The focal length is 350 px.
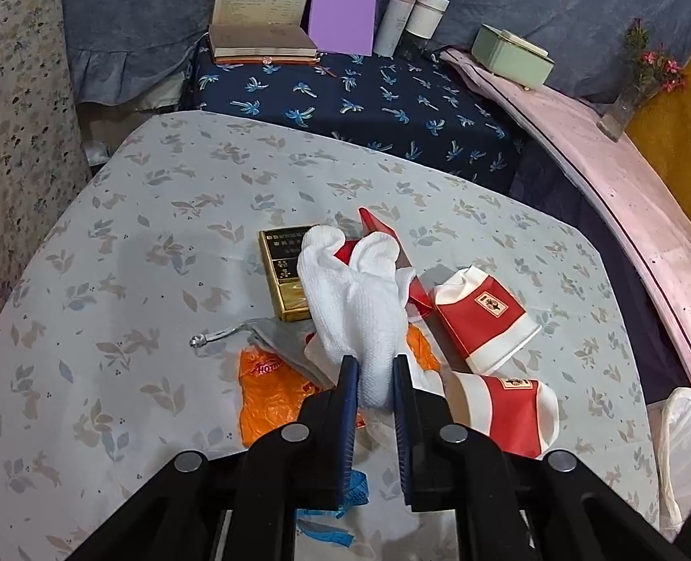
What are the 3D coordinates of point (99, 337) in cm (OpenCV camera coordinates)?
(-18.5, 4.3, 21.6)

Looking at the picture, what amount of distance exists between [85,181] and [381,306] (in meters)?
0.779

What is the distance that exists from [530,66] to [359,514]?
3.174ft

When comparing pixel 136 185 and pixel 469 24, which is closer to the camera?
pixel 136 185

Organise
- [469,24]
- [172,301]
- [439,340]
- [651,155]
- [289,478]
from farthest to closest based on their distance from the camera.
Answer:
[651,155]
[469,24]
[439,340]
[172,301]
[289,478]

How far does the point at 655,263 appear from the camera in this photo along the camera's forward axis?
0.424 metres

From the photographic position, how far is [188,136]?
14.74 inches

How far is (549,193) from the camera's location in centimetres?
73.7

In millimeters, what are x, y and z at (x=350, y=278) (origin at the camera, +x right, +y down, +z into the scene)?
(2, -1, 149)

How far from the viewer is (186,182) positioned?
0.329 metres

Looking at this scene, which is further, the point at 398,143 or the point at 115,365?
the point at 398,143

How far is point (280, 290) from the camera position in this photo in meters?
0.258

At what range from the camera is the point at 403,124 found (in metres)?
0.573

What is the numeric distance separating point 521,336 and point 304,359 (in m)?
0.170

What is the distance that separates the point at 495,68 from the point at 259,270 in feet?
2.629

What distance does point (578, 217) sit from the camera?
0.671 metres

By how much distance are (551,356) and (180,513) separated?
0.349 meters

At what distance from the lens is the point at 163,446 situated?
0.190 metres

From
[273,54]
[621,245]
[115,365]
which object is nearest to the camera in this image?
[115,365]

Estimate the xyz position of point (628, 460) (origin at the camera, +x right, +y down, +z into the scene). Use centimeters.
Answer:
(29.3, 19.6, 24.7)

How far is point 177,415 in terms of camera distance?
204 mm

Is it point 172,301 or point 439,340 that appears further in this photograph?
point 439,340

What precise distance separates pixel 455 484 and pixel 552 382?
0.947ft
